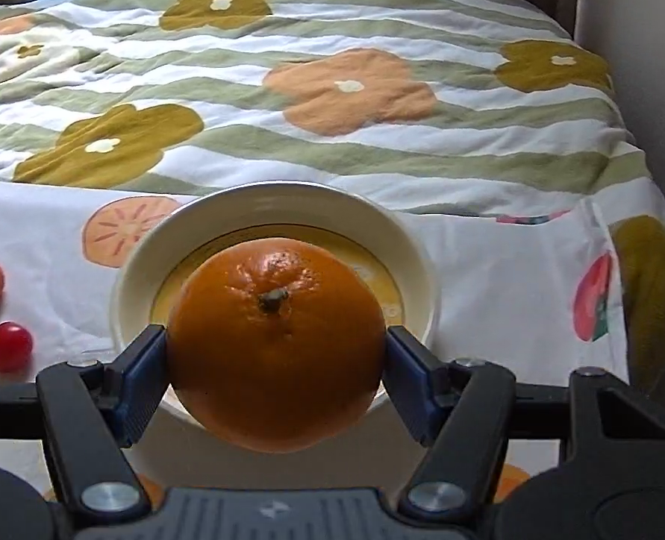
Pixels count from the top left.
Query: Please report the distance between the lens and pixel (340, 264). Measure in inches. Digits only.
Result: 5.2
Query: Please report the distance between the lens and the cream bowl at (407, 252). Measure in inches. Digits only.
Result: 14.3
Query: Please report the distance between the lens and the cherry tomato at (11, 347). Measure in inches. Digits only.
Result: 12.3
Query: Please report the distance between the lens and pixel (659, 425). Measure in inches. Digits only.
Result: 3.0
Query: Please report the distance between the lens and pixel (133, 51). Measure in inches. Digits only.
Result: 40.2
